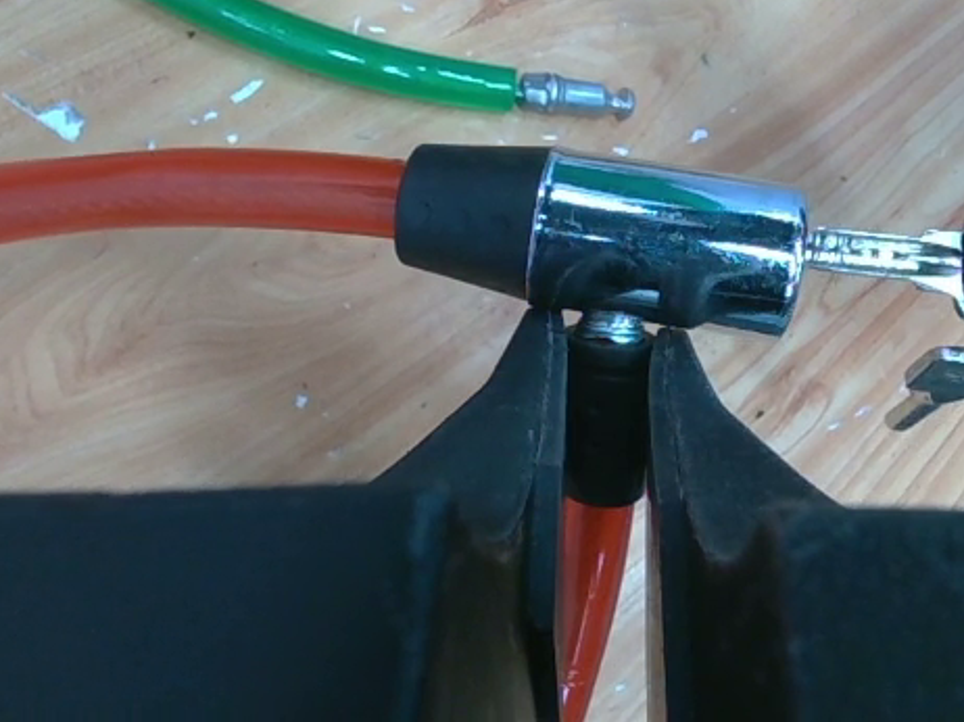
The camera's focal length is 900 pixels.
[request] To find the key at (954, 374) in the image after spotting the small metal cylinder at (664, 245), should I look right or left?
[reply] Right
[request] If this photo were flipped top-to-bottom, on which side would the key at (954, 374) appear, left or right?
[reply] Right
